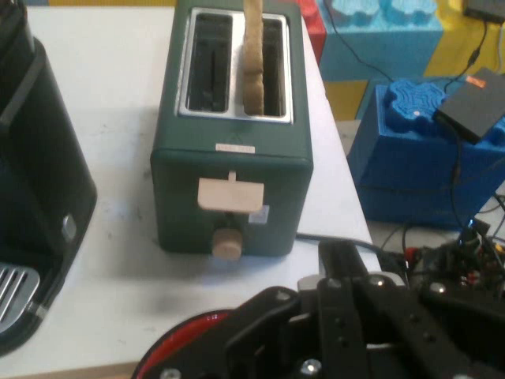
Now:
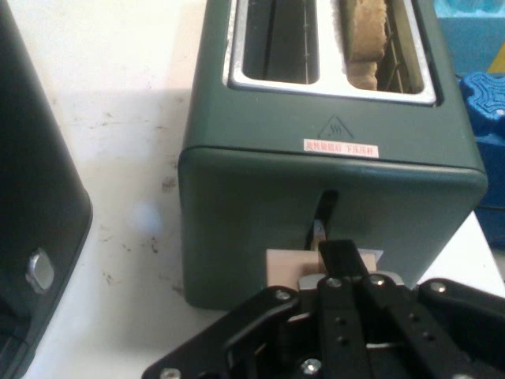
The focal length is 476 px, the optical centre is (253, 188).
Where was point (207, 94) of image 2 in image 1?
[165, 120]
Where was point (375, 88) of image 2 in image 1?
[262, 112]
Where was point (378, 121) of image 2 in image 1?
[257, 133]
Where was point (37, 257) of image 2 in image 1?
[67, 217]
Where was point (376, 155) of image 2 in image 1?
[253, 151]
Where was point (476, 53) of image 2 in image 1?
[413, 60]
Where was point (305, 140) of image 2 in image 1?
[217, 144]
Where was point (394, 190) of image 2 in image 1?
[265, 170]
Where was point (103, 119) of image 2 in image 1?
[101, 128]
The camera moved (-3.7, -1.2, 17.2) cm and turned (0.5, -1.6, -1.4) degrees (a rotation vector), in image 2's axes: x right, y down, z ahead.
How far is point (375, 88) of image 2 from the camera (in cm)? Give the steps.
Match in image 1: (262, 112)
Lens distortion: small
With the camera's turn undone = (262, 112) rotated by (-0.5, 1.6, 1.4) degrees = (277, 117)
Disparity in x = 277 - 375 = -98 px
Pixels from centre = 277 - 253 = 24 px
Depth = (focal length * move right - pixels from centre * move ahead) / disparity = (476 * (-3.7) - 24 * 17.2) / (-98) = (-1761.2 - 412.8) / (-98) = -2174 / (-98) = 22.2 cm
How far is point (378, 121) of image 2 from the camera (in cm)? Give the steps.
Match in image 1: (257, 133)
Lens distortion: small
With the camera's turn undone = (257, 133) rotated by (-0.5, 1.6, 1.4) degrees = (272, 137)
Disparity in x = 272 - 378 = -106 px
Pixels from centre = 272 - 253 = 19 px
Depth = (focal length * move right - pixels from centre * move ahead) / disparity = (476 * (-3.7) - 19 * 17.2) / (-106) = (-1761.2 - 326.8) / (-106) = -2088 / (-106) = 19.7 cm
